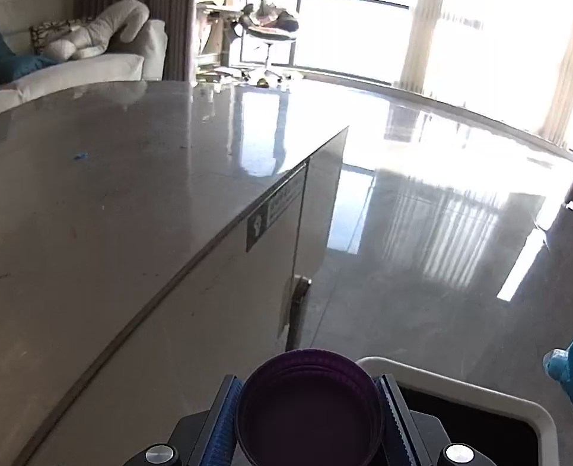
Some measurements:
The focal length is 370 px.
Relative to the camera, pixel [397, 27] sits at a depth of 313.3 centimetres.
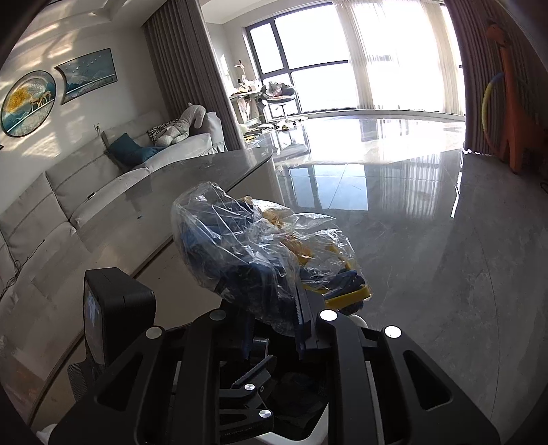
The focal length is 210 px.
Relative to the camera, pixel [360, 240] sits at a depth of 77.1 centimetres.
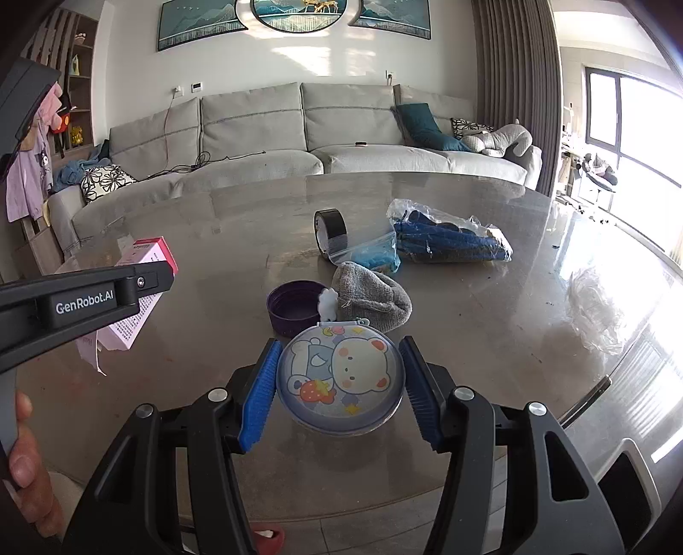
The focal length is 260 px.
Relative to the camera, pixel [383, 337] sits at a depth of 11.2 centimetres.
